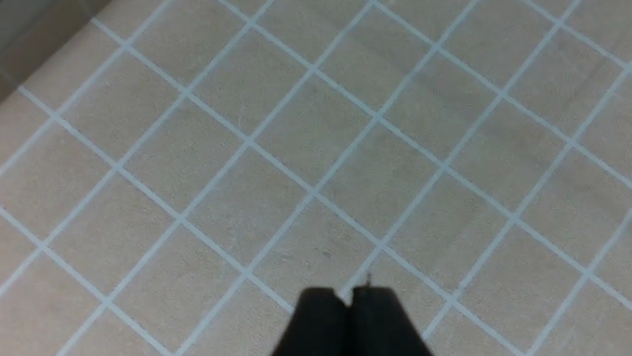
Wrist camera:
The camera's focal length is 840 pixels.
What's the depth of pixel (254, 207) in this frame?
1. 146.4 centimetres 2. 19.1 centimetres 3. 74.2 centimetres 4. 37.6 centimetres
4. 37.6 centimetres
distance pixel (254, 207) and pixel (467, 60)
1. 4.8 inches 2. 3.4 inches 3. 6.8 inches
1. 4.8 inches
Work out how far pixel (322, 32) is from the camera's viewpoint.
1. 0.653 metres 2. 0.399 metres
2. 0.399 metres
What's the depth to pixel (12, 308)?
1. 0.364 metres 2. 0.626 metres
1. 0.364 metres
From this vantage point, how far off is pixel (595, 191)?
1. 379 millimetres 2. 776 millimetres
1. 379 millimetres
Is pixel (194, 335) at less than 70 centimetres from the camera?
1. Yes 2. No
1. Yes
